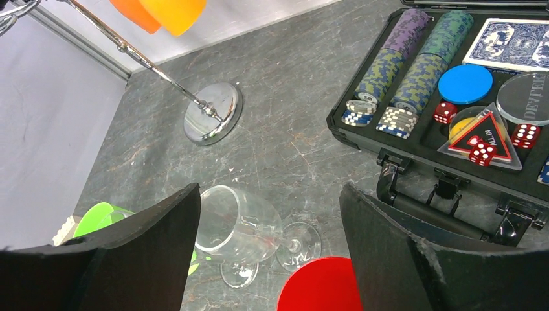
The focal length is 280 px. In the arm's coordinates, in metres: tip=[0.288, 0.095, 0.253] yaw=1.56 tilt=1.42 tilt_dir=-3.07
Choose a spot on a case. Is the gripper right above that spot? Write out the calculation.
Case: pixel (511, 186)
Spot straight below the gripper: (370, 256)
Gap right in the image ~ 0.145 m
Gap up in the image ~ 0.042 m
Image right, in the arm's axes = (cos(yaw), sin(yaw)) = (cos(1.56), sin(1.56)) = (0.011, 1.000)
Image up, in the arm's axes = (-sin(yaw), cos(yaw)) = (-1.000, 0.011)
Move = gap right * image right + gap up * image up = 0.145 * (0.011, 1.000) + 0.042 * (-1.000, 0.011) = (-0.040, 0.145) m
Goal = tip + move = (0.288, 0.095) + (-0.040, 0.145) = (0.248, 0.240) m
Length of the move = sqrt((-0.040)**2 + 0.145**2) = 0.150 m
Lined up (within 0.02 m)? 0.150 >= 0.02, so no
